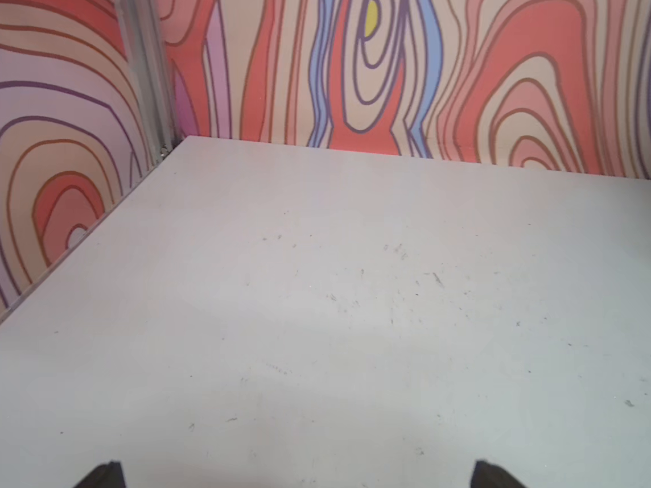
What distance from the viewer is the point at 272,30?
465mm

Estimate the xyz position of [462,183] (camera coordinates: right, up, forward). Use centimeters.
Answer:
(14.7, 6.0, 43.6)

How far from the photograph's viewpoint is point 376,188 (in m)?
0.42

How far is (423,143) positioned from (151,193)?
1.098ft

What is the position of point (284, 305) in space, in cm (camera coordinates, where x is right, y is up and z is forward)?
(-3.1, -4.3, 28.0)

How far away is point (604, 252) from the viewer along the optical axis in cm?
35.2

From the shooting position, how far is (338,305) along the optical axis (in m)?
0.28

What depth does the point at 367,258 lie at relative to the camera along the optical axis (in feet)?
1.08

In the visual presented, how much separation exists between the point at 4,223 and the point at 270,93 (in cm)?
32.4

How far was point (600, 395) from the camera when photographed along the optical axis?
23.8 cm

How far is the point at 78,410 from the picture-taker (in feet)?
0.68

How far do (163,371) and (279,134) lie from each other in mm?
368

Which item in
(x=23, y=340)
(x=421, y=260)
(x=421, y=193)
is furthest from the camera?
(x=421, y=193)

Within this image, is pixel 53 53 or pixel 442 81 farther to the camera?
pixel 442 81

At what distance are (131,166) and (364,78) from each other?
31.3 centimetres

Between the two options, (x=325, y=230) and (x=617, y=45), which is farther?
(x=617, y=45)

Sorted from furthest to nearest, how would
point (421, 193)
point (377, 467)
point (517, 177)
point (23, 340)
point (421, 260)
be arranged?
point (517, 177)
point (421, 193)
point (421, 260)
point (23, 340)
point (377, 467)

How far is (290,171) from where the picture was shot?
443 mm

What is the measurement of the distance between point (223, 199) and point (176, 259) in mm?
95

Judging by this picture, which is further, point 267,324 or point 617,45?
point 617,45

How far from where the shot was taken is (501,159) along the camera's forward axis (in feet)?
1.66

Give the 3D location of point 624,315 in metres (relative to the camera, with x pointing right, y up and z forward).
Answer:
(0.215, -0.050, 0.293)

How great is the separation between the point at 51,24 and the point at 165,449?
37.3cm
